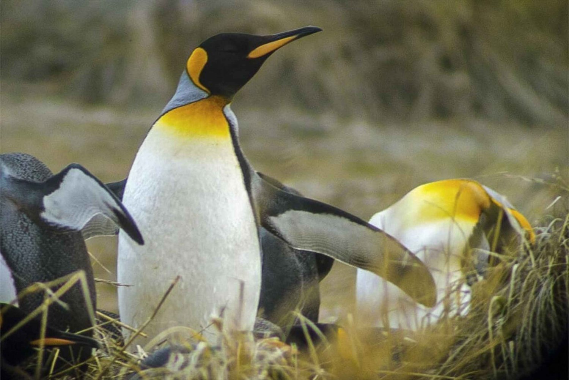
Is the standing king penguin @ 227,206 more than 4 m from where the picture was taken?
Nope.
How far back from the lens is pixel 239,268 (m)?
2.10 m.
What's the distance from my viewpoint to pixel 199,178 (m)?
2.12 m.
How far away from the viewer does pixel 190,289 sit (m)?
2.09 m.
